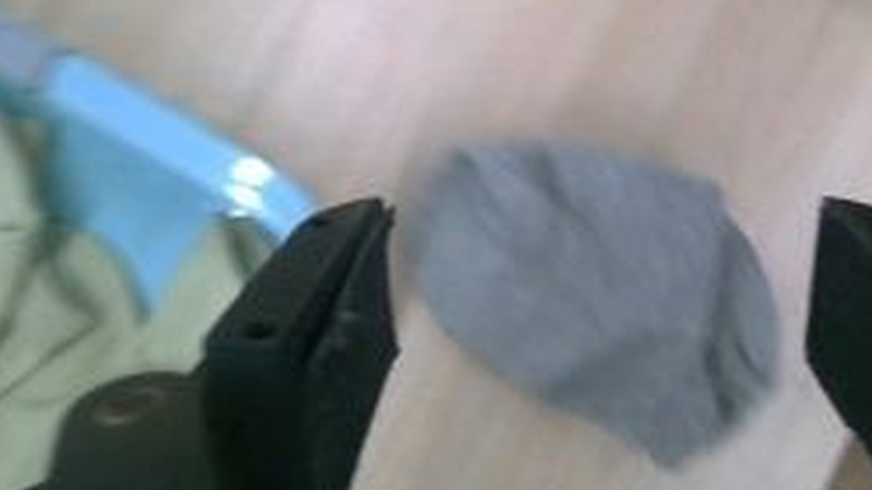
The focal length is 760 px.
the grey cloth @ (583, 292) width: 8.2 centimeters
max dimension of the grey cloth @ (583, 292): 13.1 centimeters
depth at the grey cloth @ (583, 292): 23.4 centimeters
